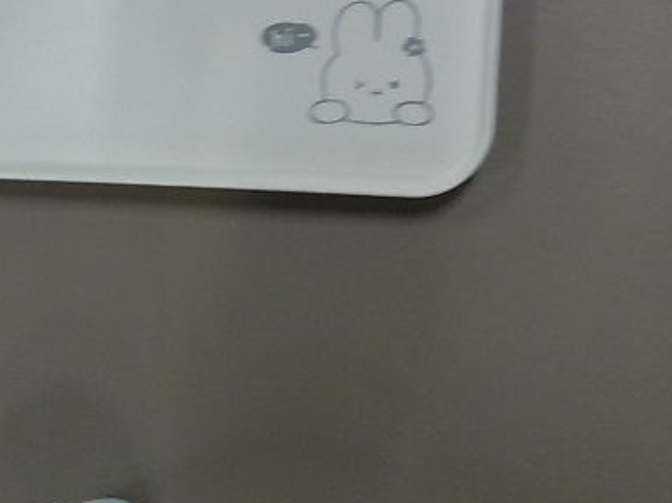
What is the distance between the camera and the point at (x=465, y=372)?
38.2 centimeters
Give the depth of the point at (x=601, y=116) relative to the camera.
37.8 centimeters
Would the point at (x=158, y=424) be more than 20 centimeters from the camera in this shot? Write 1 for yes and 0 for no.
1
